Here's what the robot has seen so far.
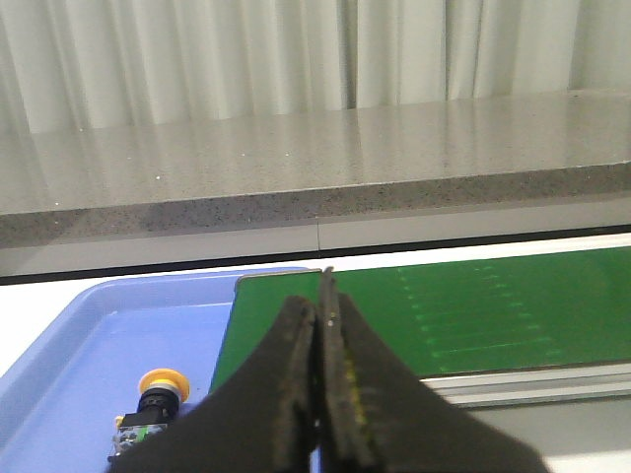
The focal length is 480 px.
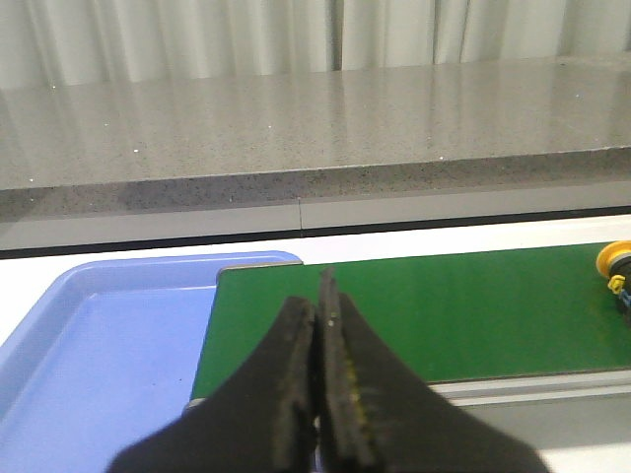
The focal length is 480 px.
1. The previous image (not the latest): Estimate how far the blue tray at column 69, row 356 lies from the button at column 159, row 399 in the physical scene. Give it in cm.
approx. 14.4 cm
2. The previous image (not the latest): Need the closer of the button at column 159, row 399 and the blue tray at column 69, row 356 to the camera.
the button
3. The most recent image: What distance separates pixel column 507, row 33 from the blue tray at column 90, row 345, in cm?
approx. 95.6 cm
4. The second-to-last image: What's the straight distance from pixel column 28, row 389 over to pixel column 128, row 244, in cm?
approx. 22.4 cm
